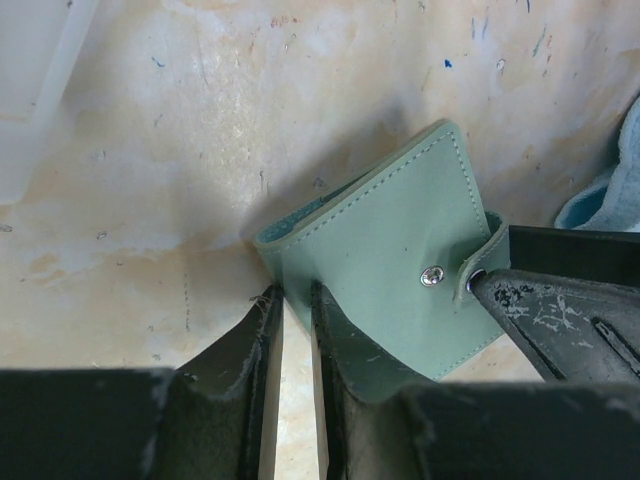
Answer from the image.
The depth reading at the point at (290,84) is 12.3 centimeters.
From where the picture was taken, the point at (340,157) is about 14.2 centimeters away.
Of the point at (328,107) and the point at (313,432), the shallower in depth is the point at (328,107).
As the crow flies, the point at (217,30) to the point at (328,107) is 4.0 centimeters.
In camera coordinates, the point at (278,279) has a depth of 14.1 centimeters.
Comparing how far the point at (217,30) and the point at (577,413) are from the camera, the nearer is the point at (577,413).
